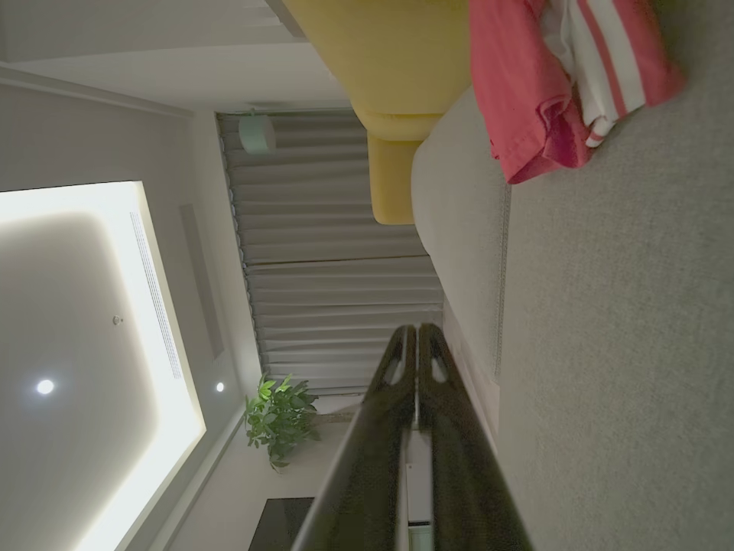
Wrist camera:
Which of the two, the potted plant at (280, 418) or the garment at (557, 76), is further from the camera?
The potted plant.

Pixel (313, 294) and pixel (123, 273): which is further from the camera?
Pixel (313, 294).

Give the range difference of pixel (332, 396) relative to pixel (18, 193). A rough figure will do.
~225 cm.

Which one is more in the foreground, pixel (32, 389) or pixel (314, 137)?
Pixel (32, 389).

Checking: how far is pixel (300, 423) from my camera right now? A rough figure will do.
~353 cm.

